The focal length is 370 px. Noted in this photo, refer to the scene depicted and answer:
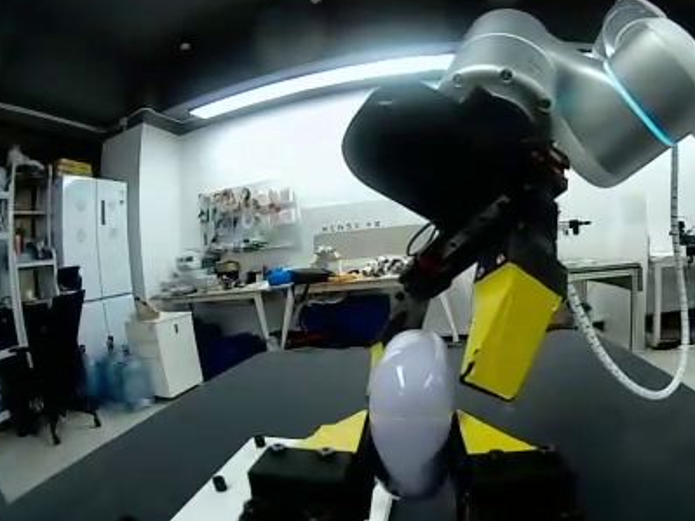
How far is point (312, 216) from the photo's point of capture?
3299 millimetres

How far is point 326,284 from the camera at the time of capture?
270.6 centimetres

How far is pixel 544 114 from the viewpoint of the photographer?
0.212 metres

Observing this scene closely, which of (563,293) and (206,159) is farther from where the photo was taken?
(206,159)

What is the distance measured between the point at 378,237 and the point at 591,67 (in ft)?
9.437

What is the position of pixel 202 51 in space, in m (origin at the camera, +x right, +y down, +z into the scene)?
(-1.585, -2.119, 3.147)

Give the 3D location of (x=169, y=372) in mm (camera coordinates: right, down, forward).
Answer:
(-1364, 796, 2443)

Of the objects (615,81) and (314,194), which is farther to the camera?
(314,194)

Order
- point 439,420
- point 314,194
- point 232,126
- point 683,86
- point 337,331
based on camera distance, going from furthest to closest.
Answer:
1. point 232,126
2. point 314,194
3. point 337,331
4. point 683,86
5. point 439,420

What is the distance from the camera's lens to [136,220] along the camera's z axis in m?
3.214

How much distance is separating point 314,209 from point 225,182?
1.075m

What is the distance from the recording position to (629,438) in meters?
0.230

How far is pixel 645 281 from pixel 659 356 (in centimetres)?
60.9

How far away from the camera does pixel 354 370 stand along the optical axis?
58.0 cm

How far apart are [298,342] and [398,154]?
8.822ft

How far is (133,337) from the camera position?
96.36 inches

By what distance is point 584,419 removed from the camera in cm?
29.2

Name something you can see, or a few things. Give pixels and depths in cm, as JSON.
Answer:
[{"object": "case", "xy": [413, 396], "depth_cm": 9.8}]
